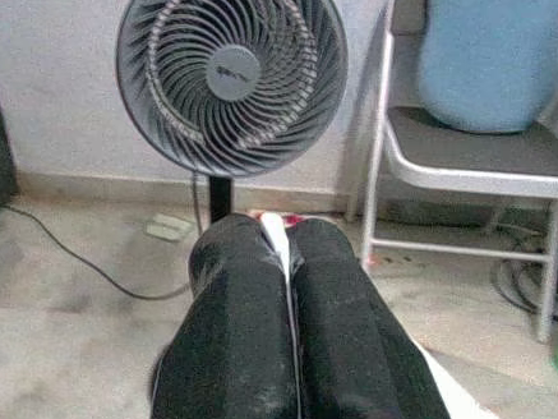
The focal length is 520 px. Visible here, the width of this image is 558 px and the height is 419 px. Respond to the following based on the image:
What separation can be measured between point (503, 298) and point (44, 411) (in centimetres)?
99.5

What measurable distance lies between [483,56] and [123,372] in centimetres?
93.5

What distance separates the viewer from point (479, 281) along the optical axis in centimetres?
125.0

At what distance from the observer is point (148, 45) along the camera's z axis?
0.542 metres

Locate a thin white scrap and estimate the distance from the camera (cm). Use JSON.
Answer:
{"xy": [273, 236], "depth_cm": 9.2}

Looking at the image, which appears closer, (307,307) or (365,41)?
(307,307)

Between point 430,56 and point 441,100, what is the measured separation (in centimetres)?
9.0

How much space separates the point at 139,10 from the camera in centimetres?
52.5

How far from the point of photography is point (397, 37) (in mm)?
1151

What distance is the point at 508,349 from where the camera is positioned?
1.086 meters

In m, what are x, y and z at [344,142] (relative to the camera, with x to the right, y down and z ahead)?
(0.165, -0.172, 1.354)

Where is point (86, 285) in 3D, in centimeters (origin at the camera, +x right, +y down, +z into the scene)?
(-44.6, 17.6, 115.6)

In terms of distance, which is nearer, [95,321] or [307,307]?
[307,307]

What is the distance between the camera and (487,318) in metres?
1.151

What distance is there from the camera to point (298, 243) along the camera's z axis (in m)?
0.090

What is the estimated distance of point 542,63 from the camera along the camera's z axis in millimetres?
1051

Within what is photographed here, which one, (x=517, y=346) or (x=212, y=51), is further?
(x=517, y=346)

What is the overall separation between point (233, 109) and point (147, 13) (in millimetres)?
134
